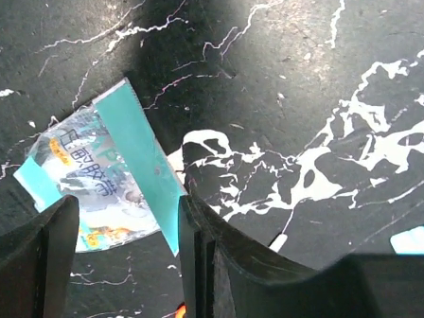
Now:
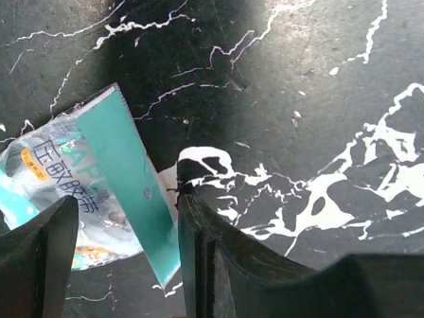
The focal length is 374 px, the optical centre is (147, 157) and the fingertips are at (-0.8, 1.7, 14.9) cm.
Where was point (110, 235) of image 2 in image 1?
[128, 214]
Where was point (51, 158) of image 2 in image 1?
[75, 145]
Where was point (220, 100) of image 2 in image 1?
[214, 88]
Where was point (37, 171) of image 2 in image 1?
[63, 157]
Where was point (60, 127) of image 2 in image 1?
[81, 118]
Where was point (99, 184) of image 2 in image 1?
[117, 166]
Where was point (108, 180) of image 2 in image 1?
[124, 163]
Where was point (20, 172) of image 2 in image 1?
[48, 161]
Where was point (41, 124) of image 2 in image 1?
[65, 117]
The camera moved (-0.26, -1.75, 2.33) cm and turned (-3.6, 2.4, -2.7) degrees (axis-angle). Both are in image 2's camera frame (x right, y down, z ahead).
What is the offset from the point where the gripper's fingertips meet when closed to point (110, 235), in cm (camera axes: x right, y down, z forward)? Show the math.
Match in image 1: (128, 214)
Lens distortion: small
Corrected for the turn = (128, 214) rotated by (3.6, -2.4, 2.7) degrees = (110, 189)
Parallax in y = 189 - 235 = -46 px
Pixels from centre = 189 - 157 = 32 px
Depth = (focal length * move down - pixels from centre * move ahead) / parallax = (374 * (-1.75) - 32 * 2.33) / (-46) = (-654.5 - 74.56) / (-46) = -729.06 / (-46) = 15.8 cm
Right of the camera = (x - centre x) * depth / focal length = (110 - 147) * 15.8 / 374 = -1.6 cm
Down from the camera = (y - centre y) * depth / focal length = (235 - 157) * 15.8 / 374 = 3.3 cm
From the fingertips = (right, down, depth) - fingertips = (-1.6, 3.3, 15.8) - (-0.8, 1.7, 14.9) = (-0.8, 1.6, 0.9) cm
If I closed now, would that point be between the fingertips? maybe
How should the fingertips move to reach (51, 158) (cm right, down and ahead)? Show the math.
Match in image 1: (75, 145)
Lens distortion: small
Corrected for the turn = (75, 145) rotated by (3.6, -2.4, 2.7) degrees = (59, 117)
Parallax in y = 117 - 158 = -41 px
Pixels from centre = 117 - 157 = -40 px
Depth = (focal length * move down - pixels from centre * move ahead) / parallax = (374 * (-1.75) - (-40) * 2.33) / (-41) = (-654.5 - (-93.2)) / (-41) = -561.3 / (-41) = 13.7 cm
Right of the camera = (x - centre x) * depth / focal length = (51 - 147) * 13.7 / 374 = -3.5 cm
Down from the camera = (y - centre y) * depth / focal length = (158 - 157) * 13.7 / 374 = 0.0 cm
From the fingertips = (right, down, depth) - fingertips = (-3.5, 0.0, 13.7) - (-0.8, 1.7, 14.9) = (-2.7, -1.7, -1.2) cm
If I closed now, would that point be between the fingertips? no
